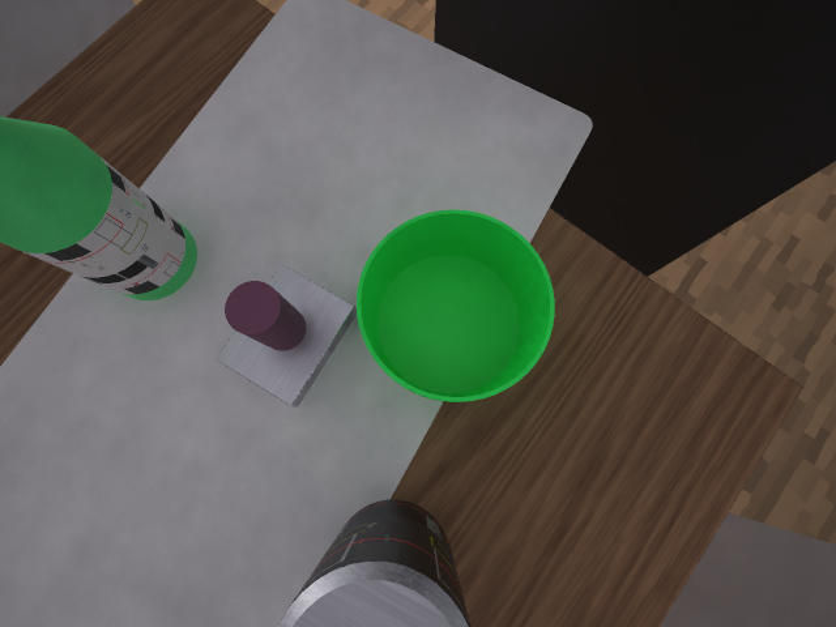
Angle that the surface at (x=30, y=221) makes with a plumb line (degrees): 29
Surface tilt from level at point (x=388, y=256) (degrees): 86
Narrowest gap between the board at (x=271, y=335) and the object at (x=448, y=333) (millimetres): 9
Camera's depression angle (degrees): 77
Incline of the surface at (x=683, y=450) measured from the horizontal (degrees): 0
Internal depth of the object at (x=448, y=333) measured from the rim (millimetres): 50
